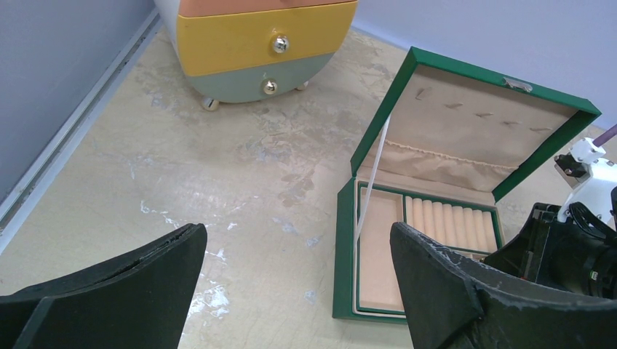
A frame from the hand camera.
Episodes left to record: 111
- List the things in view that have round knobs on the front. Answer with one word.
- Drawers
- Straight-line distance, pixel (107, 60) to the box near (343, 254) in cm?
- 46.0 cm
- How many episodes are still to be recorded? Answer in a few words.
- 111 episodes
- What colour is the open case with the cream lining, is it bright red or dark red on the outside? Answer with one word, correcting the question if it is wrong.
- Green
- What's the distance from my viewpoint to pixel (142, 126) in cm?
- 42.8 cm
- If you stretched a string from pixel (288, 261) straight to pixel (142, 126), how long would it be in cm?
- 27.1 cm
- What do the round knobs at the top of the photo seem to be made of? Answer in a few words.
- Shiny metal
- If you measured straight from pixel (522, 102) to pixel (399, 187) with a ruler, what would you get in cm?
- 17.0 cm
